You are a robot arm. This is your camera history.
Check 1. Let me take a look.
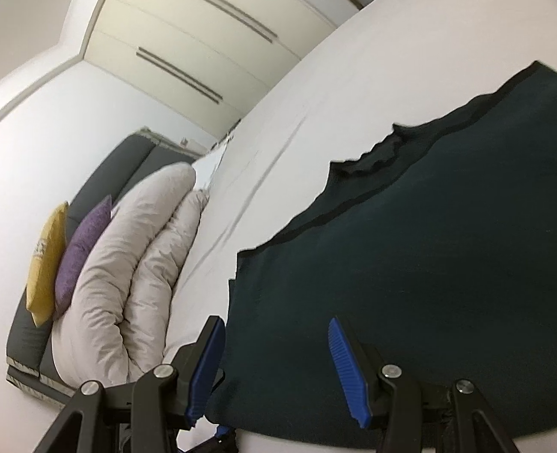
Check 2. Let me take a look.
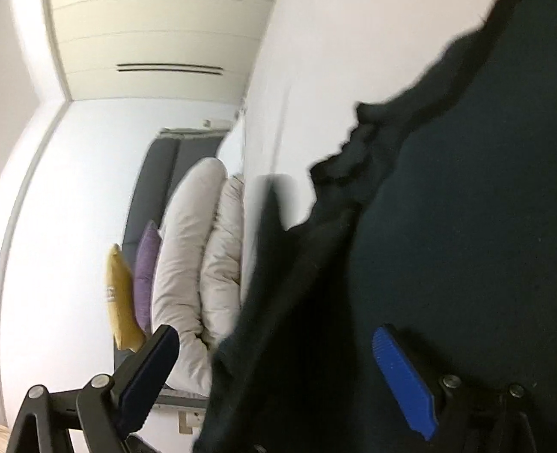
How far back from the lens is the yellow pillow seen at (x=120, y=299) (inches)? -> 33
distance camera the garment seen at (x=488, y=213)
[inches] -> 3
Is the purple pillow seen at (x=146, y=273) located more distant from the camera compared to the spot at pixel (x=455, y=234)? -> Yes
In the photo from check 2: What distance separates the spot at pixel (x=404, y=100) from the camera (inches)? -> 6
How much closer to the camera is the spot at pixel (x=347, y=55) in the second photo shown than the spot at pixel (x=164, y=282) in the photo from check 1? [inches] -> 19
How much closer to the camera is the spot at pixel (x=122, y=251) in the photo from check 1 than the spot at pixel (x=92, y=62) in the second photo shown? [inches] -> 40
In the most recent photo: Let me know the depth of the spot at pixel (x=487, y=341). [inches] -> 3
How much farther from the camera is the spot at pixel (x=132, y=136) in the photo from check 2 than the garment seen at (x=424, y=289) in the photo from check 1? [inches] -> 75
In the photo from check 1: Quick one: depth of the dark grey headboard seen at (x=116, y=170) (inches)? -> 61
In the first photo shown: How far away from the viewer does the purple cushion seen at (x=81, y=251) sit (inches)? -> 27
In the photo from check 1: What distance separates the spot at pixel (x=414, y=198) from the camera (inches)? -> 8
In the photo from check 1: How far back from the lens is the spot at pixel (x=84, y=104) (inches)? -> 68
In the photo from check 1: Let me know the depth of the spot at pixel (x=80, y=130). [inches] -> 64
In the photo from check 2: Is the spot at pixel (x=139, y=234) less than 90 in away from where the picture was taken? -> Yes
